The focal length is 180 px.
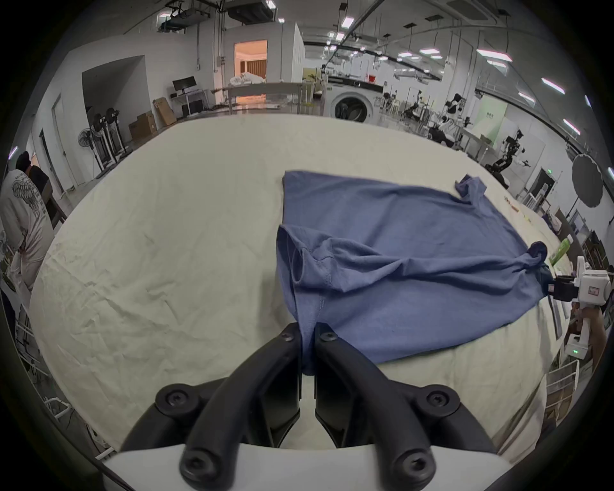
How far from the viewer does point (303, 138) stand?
0.492 metres

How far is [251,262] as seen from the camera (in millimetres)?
211

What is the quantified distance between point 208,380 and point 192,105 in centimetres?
627.3

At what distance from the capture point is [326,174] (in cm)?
33.3

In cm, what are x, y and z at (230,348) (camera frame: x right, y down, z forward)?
(-7.6, 10.1, 15.0)

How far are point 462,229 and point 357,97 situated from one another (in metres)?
1.820

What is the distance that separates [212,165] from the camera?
354 millimetres

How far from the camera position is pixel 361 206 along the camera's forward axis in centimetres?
28.8

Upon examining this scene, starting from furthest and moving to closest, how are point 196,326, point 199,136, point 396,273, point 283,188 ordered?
point 199,136 > point 283,188 > point 396,273 > point 196,326

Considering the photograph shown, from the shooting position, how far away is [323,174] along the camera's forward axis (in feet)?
1.086

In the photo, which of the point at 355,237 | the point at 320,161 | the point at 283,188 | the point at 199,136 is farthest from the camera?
the point at 199,136

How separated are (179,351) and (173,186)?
32.3cm

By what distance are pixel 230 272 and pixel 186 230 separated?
0.110m

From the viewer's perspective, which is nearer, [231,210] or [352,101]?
[231,210]

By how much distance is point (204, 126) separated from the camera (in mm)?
600

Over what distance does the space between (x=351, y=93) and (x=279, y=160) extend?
1.704 m

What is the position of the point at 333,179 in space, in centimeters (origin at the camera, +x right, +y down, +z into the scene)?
(4.8, -12.4, 32.4)

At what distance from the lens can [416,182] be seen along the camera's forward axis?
0.388 m

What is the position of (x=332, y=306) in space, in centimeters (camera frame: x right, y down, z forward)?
(2.3, 5.6, 16.1)

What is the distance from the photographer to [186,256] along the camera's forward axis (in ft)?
0.673

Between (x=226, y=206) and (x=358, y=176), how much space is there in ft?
0.885

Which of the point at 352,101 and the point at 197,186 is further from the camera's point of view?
the point at 352,101

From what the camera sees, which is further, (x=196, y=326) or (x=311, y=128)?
(x=311, y=128)
